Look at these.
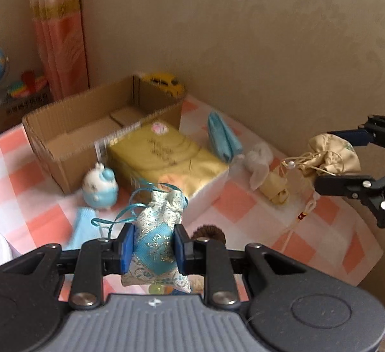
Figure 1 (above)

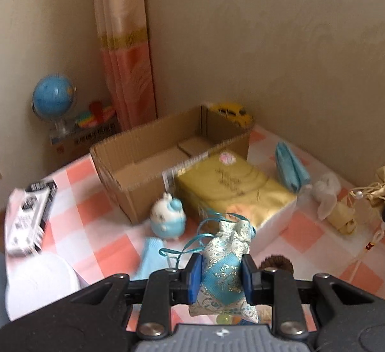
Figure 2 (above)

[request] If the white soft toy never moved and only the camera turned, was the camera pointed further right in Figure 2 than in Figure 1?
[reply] no
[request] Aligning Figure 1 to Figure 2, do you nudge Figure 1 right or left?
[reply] right
